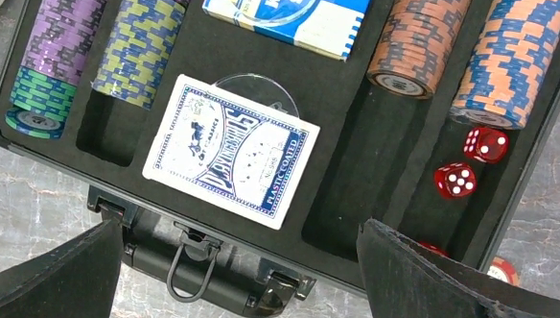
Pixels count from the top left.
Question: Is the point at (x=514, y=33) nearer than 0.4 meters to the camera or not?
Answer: yep

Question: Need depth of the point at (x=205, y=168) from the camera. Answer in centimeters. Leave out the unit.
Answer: 24.6

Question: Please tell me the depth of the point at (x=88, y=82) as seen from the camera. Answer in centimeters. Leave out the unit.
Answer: 25.8

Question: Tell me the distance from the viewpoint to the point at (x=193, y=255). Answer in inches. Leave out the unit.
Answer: 10.9

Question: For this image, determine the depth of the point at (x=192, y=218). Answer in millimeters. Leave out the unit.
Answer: 254

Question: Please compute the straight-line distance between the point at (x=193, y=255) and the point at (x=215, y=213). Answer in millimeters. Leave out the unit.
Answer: 46

